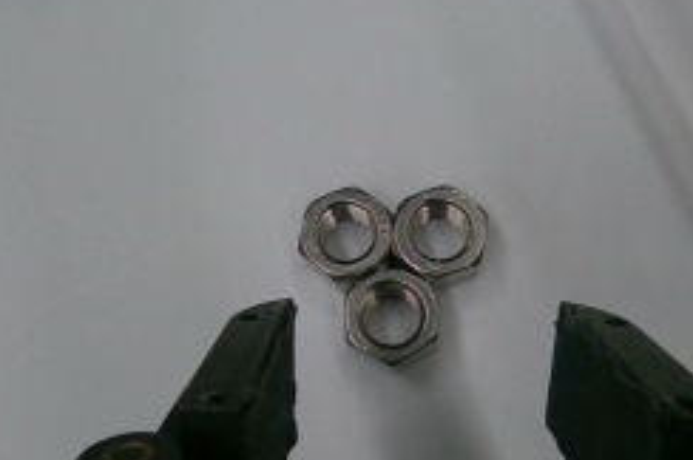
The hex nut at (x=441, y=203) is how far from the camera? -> The hex nut at (x=441, y=203) lies at roughly 15.4 cm from the camera.
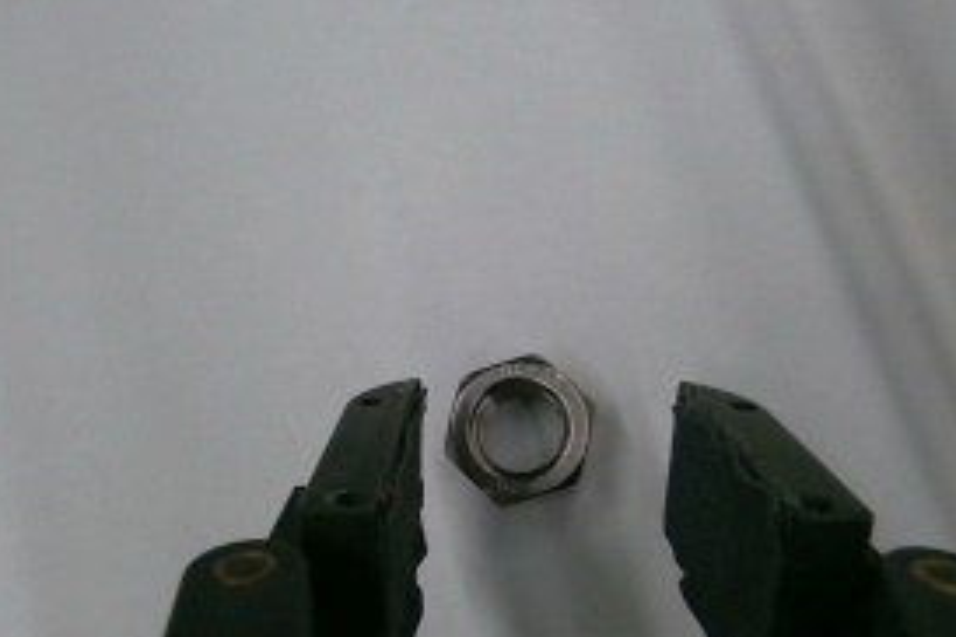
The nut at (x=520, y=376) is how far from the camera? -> The nut at (x=520, y=376) lies at roughly 12.1 cm from the camera.
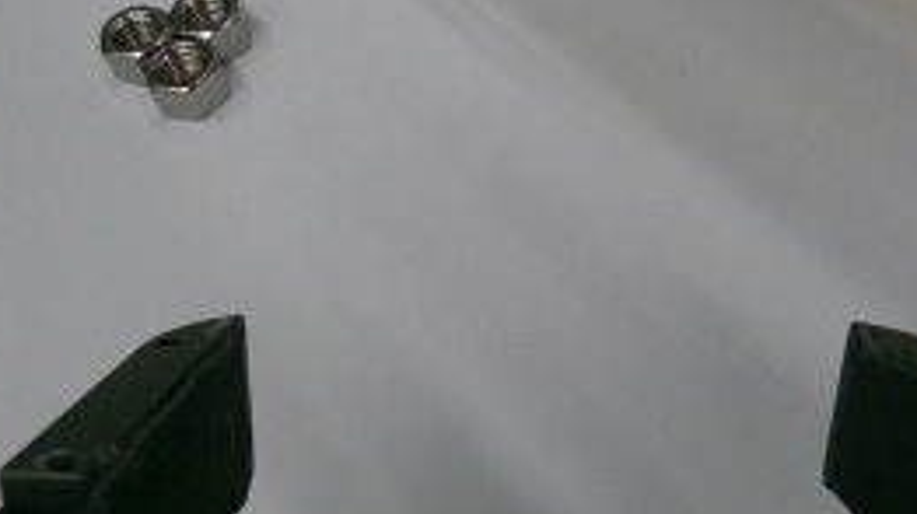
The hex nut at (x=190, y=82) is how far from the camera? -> The hex nut at (x=190, y=82) lies at roughly 22.0 cm from the camera.
